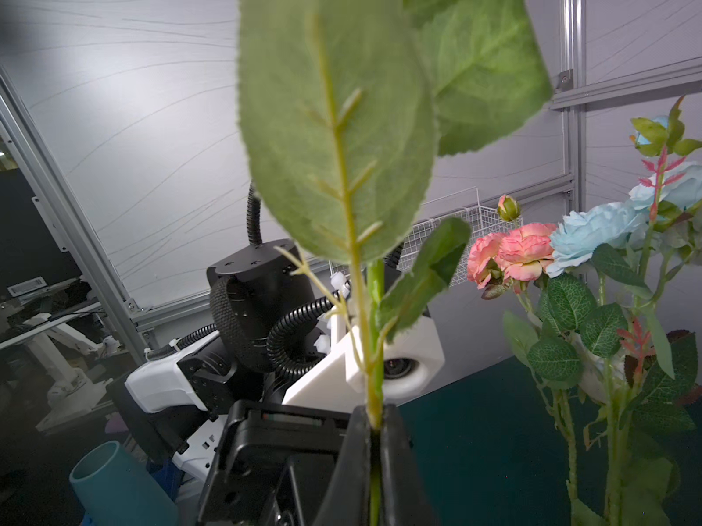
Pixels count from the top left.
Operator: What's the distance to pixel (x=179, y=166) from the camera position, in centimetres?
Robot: 55.2 cm
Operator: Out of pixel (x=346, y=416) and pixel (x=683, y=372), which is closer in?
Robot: Pixel (x=346, y=416)
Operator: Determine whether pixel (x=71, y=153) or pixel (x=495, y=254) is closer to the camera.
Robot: Pixel (x=495, y=254)
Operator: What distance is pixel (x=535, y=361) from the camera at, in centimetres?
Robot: 26.8 cm
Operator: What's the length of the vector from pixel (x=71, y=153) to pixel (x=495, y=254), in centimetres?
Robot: 68.7 cm
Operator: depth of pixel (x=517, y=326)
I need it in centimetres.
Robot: 30.6 cm
